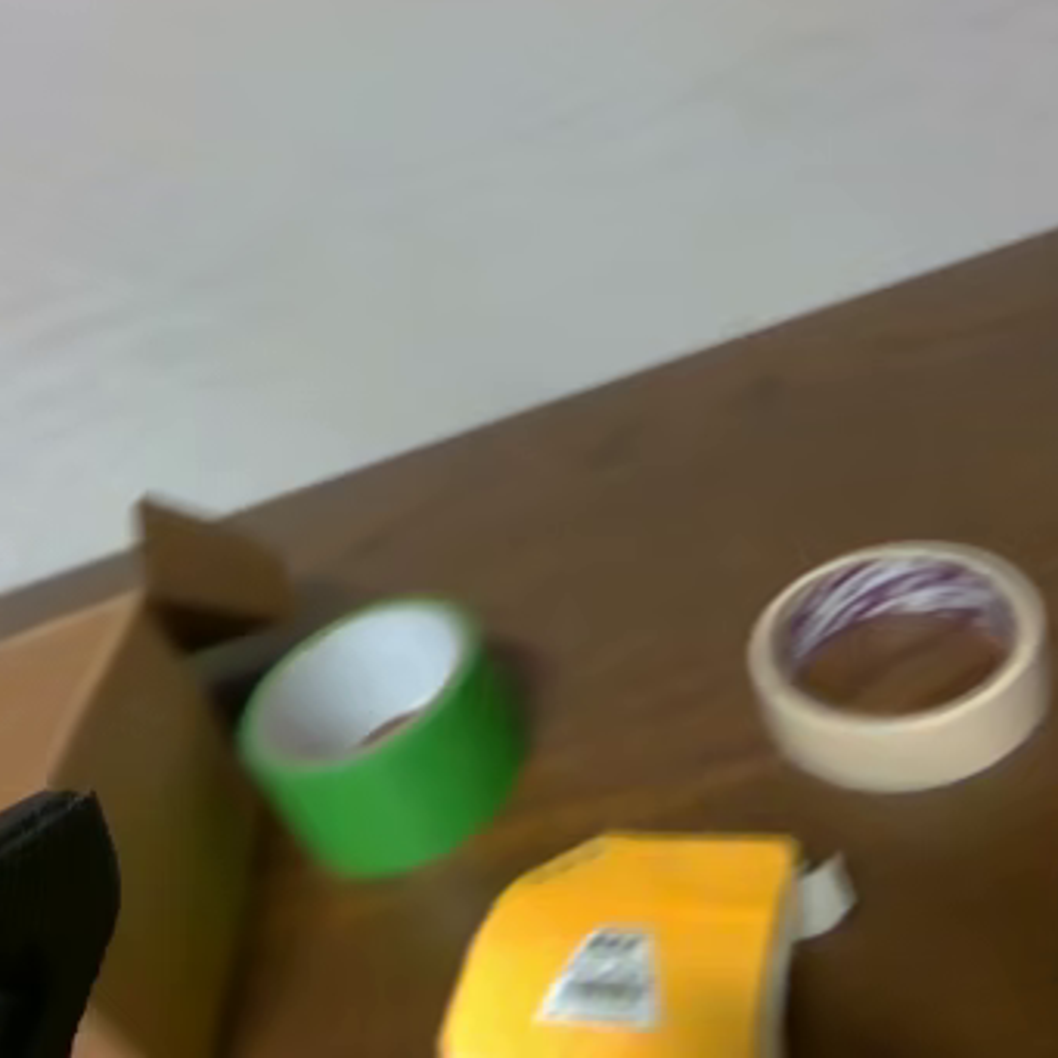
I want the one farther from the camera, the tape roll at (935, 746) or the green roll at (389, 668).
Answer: I'd go with the green roll.
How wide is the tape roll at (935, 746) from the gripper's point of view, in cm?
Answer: Somewhere near 9.0 cm.
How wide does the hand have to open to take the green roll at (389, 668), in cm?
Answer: Maybe 8.4 cm.
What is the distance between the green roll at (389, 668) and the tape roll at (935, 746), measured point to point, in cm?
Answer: roughly 20.7 cm
